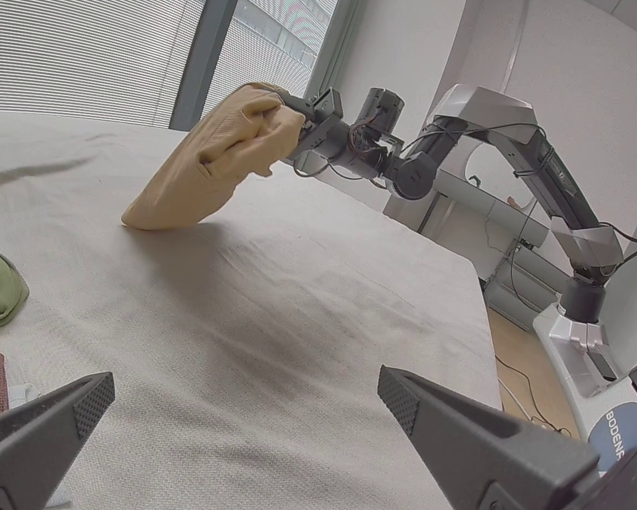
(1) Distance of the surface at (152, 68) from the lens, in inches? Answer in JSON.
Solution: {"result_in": 39.5}
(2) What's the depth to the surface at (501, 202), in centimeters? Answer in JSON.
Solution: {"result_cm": 227.8}
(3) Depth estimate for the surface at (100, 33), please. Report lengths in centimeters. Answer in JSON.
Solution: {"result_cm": 70.0}
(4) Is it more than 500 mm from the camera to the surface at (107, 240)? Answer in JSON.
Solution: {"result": false}
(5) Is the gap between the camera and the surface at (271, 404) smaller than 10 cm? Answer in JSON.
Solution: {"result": false}
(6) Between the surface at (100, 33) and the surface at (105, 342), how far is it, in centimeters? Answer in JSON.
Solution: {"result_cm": 127.2}
